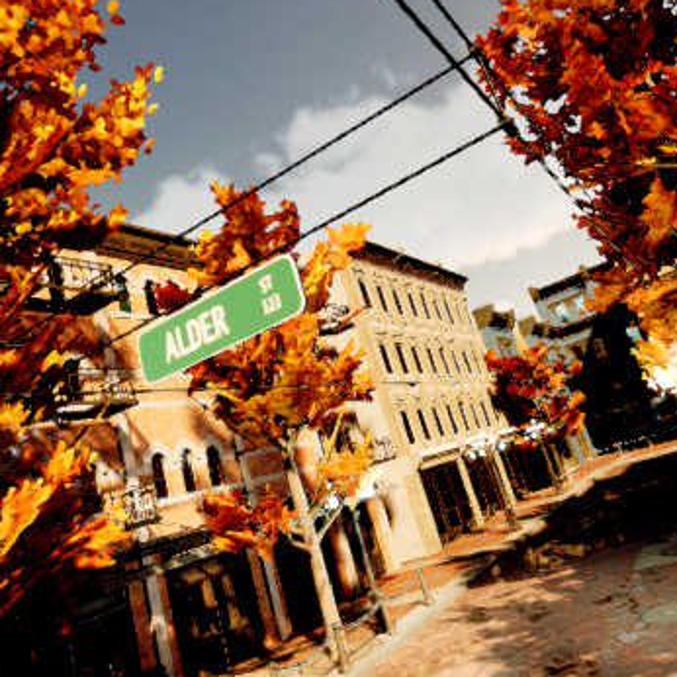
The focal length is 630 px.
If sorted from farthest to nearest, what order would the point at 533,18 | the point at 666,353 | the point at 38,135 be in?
1. the point at 533,18
2. the point at 666,353
3. the point at 38,135

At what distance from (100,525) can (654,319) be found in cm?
1035

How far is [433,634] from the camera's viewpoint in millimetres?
13713

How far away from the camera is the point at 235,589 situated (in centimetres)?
1736

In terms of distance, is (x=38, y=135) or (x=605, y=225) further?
(x=605, y=225)

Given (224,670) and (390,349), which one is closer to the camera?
(224,670)

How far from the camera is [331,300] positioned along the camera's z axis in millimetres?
27529

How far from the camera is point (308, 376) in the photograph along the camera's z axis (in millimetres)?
12960

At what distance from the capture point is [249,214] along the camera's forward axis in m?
14.6

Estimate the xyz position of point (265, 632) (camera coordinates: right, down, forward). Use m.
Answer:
(-1.93, 7.70, 17.34)

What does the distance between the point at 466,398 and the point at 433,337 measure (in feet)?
12.1

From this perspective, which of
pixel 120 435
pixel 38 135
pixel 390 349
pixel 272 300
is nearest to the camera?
pixel 272 300

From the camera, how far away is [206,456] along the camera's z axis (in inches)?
696

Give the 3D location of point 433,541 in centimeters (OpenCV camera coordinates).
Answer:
(362, 755, 2448)

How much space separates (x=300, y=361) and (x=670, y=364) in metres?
6.59

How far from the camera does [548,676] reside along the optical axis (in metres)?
9.50

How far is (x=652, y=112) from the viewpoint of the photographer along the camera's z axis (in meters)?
8.71

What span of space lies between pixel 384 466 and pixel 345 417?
2.97 metres

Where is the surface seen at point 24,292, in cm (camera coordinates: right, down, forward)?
(-487, -76, 975)

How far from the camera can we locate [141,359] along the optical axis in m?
5.37

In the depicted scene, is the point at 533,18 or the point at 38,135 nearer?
the point at 38,135

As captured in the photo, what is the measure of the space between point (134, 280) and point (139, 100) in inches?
380

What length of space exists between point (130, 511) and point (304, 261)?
15938 mm
